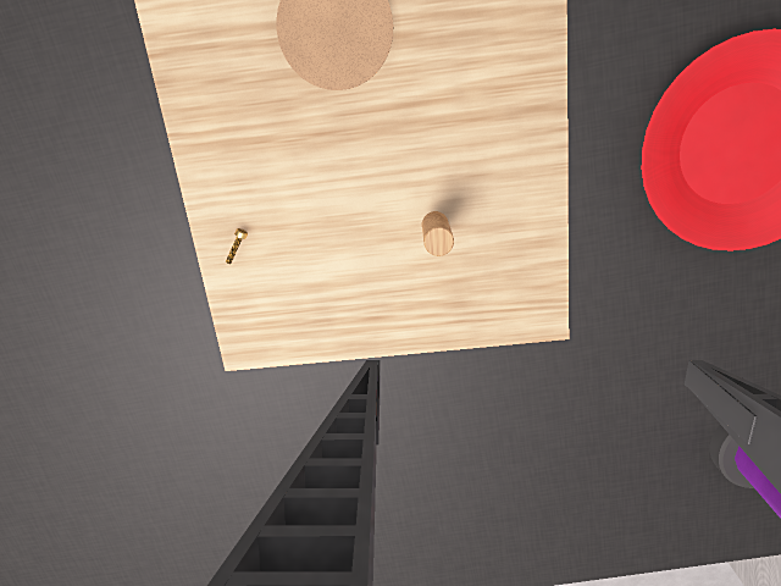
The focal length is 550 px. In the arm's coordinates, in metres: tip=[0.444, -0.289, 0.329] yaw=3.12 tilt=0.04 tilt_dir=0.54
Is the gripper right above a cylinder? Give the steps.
Cylinder: at (437, 233)
Going straight down, the gripper lands at: (447, 183)
Gap right in the picture ≈ -0.011 m
Gap up in the picture ≈ -0.031 m
Picture right, in the arm's axes = (cos(yaw), sin(yaw)) = (cos(3.12), sin(3.12)) = (-1.000, 0.022)
Picture up, in the arm's axes = (-sin(yaw), cos(yaw)) = (-0.022, -1.000)
Move = gap right · picture right + gap up · picture up = -0.011 · (-1.000, 0.022) + (-0.031) · (-0.022, -1.000) = (0.012, 0.031) m
Goal = tip + move = (0.444, -0.289) + (0.012, 0.031) = (0.456, -0.258) m
Distance to move = √(0.012² + 0.031²) = 0.033 m
Lined up (within 0.02 m)? 0.033 ≥ 0.02, so no
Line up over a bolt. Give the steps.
Bolt: at (236, 244)
Going straight down, the gripper lands at: (447, 183)
Gap right in the picture ≈ -0.196 m
Gap up in the picture ≈ -0.057 m
Picture right, in the arm's axes = (cos(yaw), sin(yaw)) = (cos(3.12), sin(3.12)) = (-1.000, 0.022)
Picture up, in the arm's axes = (-sin(yaw), cos(yaw)) = (-0.022, -1.000)
Move = gap right · picture right + gap up · picture up = -0.196 · (-1.000, 0.022) + (-0.057) · (-0.022, -1.000) = (0.197, 0.053) m
Goal = tip + move = (0.444, -0.289) + (0.197, 0.053) = (0.641, -0.236) m
Distance to move = √(0.197² + 0.053²) = 0.204 m
Lined up before moving (within 0.02 m)? 0.204 ≥ 0.02, so no
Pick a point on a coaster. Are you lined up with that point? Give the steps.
Coaster: at (334, 39)
Going straight down, the gripper lands at: (447, 183)
Gap right in the picture ≈ -0.098 m
Gap up in the picture ≈ 0.119 m
Picture right, in the arm's axes = (cos(yaw), sin(yaw)) = (cos(3.12), sin(3.12)) = (-1.000, 0.022)
Picture up, in the arm's axes = (-sin(yaw), cos(yaw)) = (-0.022, -1.000)
Move = gap right · picture right + gap up · picture up = -0.098 · (-1.000, 0.022) + 0.119 · (-0.022, -1.000) = (0.095, -0.121) m
Goal = tip + move = (0.444, -0.289) + (0.095, -0.121) = (0.539, -0.410) m
Distance to move = √(0.095² + (-0.121)²) = 0.154 m
Lined up (within 0.02 m)? 0.154 ≥ 0.02, so no
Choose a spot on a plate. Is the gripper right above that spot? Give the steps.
Plate: at (720, 147)
Going straight down, the gripper lands at: (447, 183)
Gap right in the picture ≈ 0.236 m
Gap up in the picture ≈ 0.034 m
Picture right, in the arm's axes = (cos(yaw), sin(yaw)) = (cos(3.12), sin(3.12)) = (-1.000, 0.022)
Picture up, in the arm's axes = (-sin(yaw), cos(yaw)) = (-0.022, -1.000)
Move = gap right · picture right + gap up · picture up = 0.236 · (-1.000, 0.022) + 0.034 · (-0.022, -1.000) = (-0.237, -0.029) m
Goal = tip + move = (0.444, -0.289) + (-0.237, -0.029) = (0.207, -0.318) m
Distance to move = √((-0.237)² + (-0.029)²) = 0.239 m
Lined up (within 0.02 m)? 0.239 ≥ 0.02, so no
